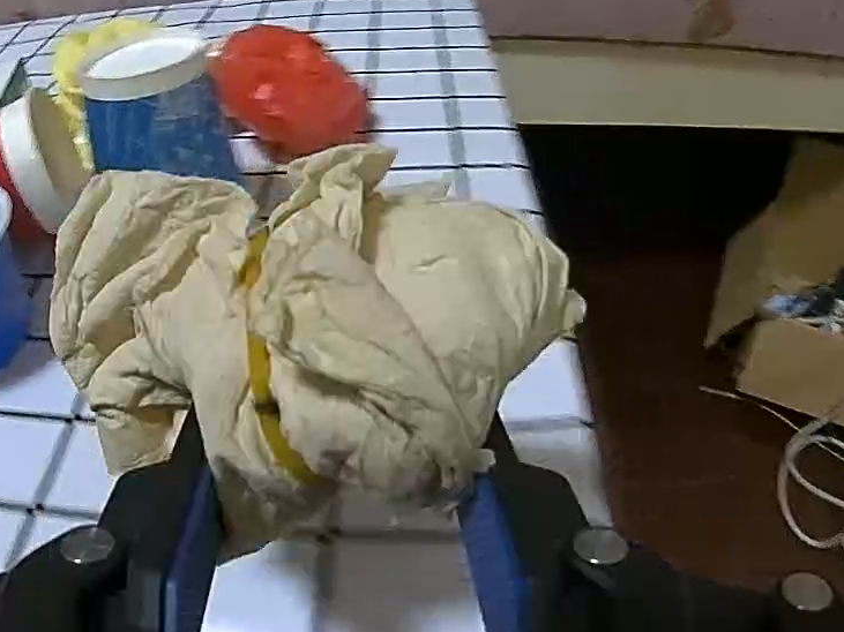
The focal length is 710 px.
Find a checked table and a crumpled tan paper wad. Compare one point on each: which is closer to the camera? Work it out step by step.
Checked table: pixel (388, 57), depth ≈ 44.5 cm
Crumpled tan paper wad: pixel (316, 322), depth ≈ 10.0 cm
Depths: 10.0 < 44.5
Closer: crumpled tan paper wad
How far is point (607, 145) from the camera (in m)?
1.117
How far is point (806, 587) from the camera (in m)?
0.062
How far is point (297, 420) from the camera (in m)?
0.096
